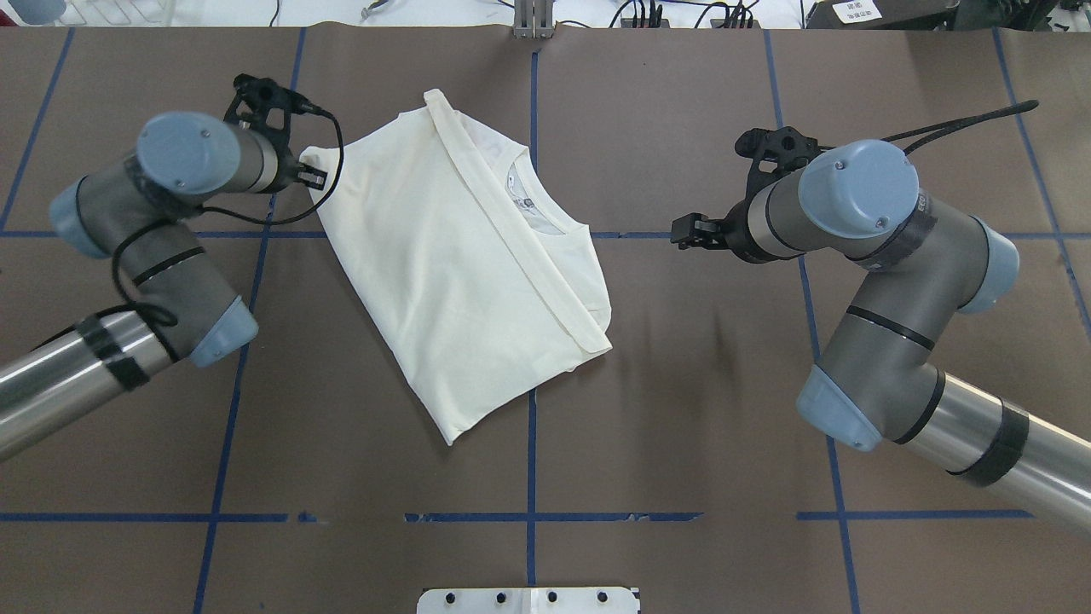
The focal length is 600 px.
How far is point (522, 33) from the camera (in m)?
1.014
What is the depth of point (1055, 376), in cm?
82.7
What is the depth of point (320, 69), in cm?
99.1
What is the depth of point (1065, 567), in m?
0.744
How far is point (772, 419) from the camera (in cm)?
80.2
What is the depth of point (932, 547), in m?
0.754
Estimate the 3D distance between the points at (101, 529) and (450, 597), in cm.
44.6
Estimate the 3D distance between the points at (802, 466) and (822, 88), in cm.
62.5
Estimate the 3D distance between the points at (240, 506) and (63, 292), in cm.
42.2
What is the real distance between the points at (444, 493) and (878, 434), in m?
0.505
